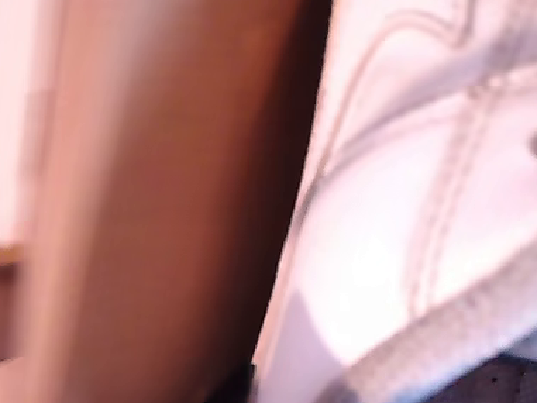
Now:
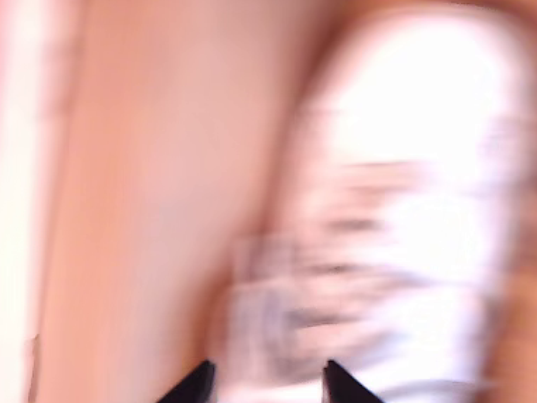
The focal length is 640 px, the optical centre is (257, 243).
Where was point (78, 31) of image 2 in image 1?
out of view
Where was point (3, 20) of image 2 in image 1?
out of view
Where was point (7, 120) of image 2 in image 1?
out of view
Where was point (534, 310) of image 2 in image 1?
out of view
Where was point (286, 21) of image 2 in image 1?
out of view
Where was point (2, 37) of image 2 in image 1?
out of view
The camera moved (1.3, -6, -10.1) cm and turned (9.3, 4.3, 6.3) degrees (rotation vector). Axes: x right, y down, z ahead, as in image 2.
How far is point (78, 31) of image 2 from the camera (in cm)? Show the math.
Same point in image 1: out of view, so can't triangulate
Depth ~ 38.5 cm
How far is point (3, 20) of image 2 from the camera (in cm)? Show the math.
Same point in image 1: out of view, so can't triangulate
Depth ~ 37.1 cm
